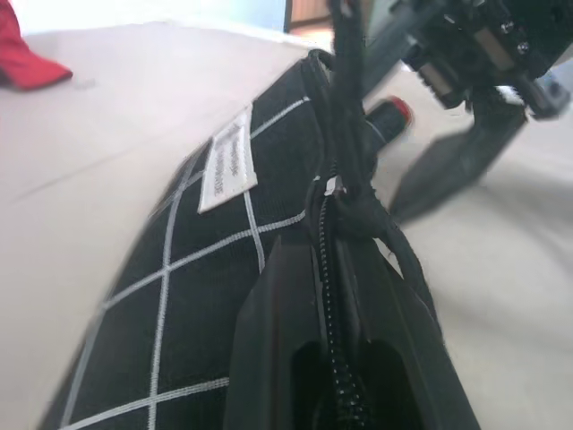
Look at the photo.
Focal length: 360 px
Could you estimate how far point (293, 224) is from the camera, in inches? 4.3 in.
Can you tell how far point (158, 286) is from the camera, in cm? 13.5 cm.
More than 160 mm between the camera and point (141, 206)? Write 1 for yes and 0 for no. 1
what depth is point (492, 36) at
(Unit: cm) 13.5 cm.
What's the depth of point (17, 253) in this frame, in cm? 17.4 cm.
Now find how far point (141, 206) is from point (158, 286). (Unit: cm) 9.4 cm.
